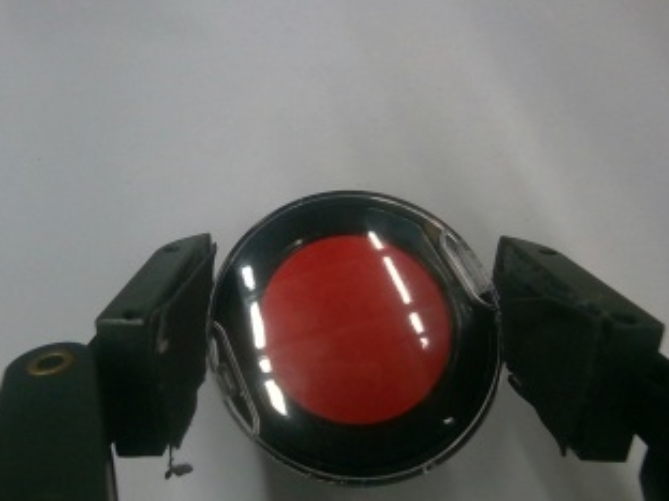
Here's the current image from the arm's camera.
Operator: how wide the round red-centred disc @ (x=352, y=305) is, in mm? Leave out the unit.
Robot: 33
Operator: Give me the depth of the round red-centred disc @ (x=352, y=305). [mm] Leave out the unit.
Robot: 83
